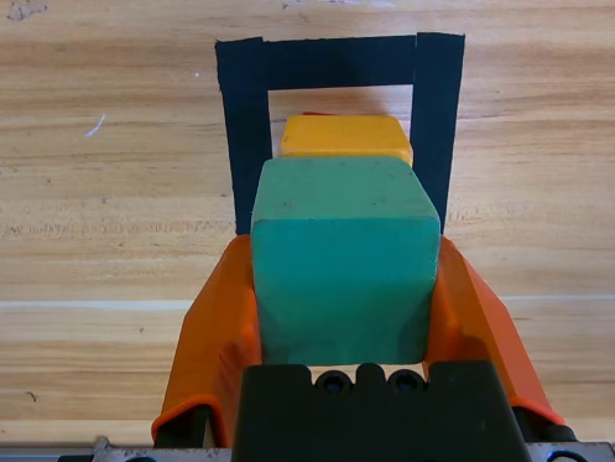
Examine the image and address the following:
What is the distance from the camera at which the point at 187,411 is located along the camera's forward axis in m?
0.087

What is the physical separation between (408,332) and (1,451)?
31.9cm

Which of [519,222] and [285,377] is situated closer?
[285,377]

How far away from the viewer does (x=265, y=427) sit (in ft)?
0.232

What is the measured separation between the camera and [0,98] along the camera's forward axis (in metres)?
0.213

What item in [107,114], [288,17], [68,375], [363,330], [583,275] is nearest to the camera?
[363,330]

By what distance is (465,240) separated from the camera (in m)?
0.240

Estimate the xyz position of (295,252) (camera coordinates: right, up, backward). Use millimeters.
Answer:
(-3, -5, -107)

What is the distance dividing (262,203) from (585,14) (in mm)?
166

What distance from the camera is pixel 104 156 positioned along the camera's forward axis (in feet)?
0.736

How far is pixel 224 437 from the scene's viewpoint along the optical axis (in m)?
0.090

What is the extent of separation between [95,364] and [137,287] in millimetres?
64

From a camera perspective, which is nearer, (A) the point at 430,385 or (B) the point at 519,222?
(A) the point at 430,385

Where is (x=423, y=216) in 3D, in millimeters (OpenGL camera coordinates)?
(25, 3, -104)

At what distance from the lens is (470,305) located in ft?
0.346

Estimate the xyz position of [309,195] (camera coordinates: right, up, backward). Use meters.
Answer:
(0.001, 0.008, -0.114)

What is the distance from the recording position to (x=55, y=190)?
23.3cm

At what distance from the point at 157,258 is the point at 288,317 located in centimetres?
15.2

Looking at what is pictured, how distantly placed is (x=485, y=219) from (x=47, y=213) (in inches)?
8.44

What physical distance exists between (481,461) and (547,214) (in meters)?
0.195

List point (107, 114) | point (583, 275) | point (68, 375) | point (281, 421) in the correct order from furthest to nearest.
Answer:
point (68, 375) → point (583, 275) → point (107, 114) → point (281, 421)

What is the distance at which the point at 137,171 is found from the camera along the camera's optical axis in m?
0.228

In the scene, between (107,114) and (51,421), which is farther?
(51,421)
